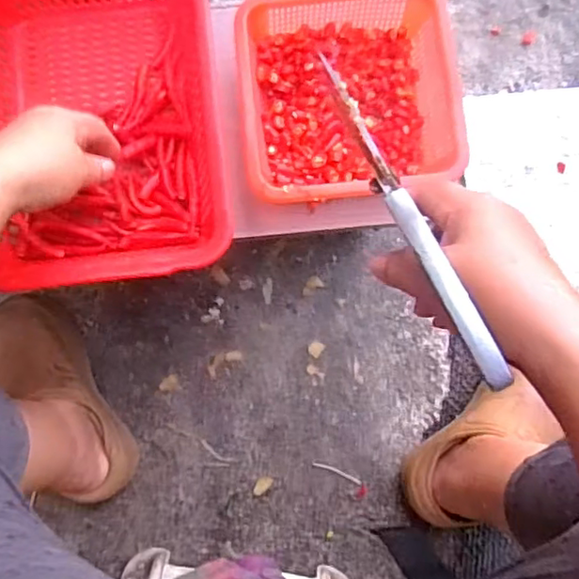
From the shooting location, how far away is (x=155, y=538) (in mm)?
707

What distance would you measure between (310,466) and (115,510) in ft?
0.769

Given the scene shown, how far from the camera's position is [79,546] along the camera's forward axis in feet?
2.328

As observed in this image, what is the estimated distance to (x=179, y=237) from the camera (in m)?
0.486

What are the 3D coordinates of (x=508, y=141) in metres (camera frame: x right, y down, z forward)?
(0.283, -0.192, 0.766)

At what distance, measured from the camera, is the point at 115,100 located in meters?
0.529

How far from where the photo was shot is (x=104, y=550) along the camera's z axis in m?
0.701

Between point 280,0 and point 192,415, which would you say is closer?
point 280,0

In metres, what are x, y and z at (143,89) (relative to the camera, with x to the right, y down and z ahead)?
(-0.130, -0.178, 0.518)

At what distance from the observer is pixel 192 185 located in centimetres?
50.0

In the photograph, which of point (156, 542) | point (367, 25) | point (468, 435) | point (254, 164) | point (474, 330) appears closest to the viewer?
point (474, 330)

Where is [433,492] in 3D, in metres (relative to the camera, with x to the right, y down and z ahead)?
(0.155, 0.218, 0.661)

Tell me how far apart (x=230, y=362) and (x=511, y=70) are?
1.746 feet

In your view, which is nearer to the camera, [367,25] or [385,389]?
[367,25]

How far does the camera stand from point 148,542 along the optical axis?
0.705 meters

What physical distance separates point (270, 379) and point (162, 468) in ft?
0.536

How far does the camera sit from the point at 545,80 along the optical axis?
2.581ft

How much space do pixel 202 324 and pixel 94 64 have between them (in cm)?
32.6

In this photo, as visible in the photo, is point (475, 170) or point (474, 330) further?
point (475, 170)

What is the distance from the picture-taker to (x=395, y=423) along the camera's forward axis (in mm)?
730

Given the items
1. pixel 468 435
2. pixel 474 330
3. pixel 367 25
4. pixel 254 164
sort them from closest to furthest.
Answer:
1. pixel 474 330
2. pixel 254 164
3. pixel 367 25
4. pixel 468 435

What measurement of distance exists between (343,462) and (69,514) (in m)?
0.330

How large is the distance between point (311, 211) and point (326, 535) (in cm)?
39.8
